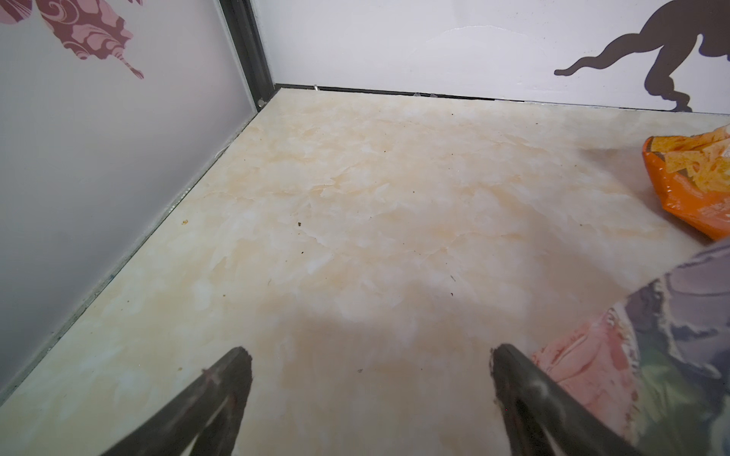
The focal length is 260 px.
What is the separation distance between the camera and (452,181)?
26.0 centimetres

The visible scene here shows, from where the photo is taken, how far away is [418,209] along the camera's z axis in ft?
0.777

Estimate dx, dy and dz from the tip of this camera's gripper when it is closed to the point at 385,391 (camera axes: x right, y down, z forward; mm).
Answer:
(11, 45, 55)

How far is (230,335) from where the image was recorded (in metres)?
0.169

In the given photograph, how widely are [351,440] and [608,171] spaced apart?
33.0 centimetres

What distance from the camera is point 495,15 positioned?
33.7cm

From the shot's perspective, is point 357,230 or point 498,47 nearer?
point 357,230

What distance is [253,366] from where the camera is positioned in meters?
0.158

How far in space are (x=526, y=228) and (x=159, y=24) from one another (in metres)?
0.423

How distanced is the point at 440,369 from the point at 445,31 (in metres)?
0.394

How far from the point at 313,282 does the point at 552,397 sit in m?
0.154

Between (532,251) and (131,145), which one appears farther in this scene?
(131,145)

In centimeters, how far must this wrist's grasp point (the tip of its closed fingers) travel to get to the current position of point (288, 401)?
8.5

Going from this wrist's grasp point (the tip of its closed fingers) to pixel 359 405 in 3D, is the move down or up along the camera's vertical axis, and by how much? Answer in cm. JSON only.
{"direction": "down", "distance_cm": 5.0}

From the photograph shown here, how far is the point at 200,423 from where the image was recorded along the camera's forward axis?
70 millimetres

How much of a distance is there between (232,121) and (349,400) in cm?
40.3

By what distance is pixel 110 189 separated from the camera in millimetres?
252

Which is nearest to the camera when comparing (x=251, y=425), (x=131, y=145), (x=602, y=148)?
(x=251, y=425)

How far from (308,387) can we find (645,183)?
353mm

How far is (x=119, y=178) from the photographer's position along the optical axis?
26.0cm

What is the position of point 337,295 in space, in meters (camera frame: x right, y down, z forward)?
(-0.023, 0.053, 0.186)

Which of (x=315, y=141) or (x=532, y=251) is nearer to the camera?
(x=532, y=251)

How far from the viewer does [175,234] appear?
222 mm

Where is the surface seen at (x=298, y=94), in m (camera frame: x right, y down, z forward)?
(-0.106, -0.171, 0.381)

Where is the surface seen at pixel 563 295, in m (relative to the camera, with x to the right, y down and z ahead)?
(0.141, 0.053, 0.184)

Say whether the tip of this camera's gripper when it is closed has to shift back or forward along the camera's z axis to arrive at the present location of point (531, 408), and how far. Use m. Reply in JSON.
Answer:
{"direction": "back", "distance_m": 0.020}

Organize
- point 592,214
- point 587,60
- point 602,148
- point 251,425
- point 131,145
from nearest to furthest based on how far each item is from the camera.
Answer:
1. point 251,425
2. point 592,214
3. point 131,145
4. point 602,148
5. point 587,60
